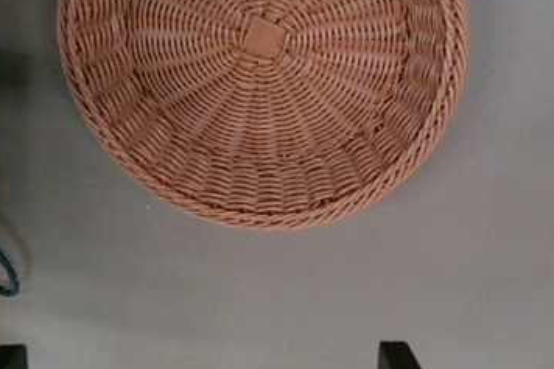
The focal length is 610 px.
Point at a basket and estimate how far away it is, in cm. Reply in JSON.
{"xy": [263, 3], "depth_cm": 45.5}
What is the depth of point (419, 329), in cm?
58.3
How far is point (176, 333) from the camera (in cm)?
61.4
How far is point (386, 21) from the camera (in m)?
0.45
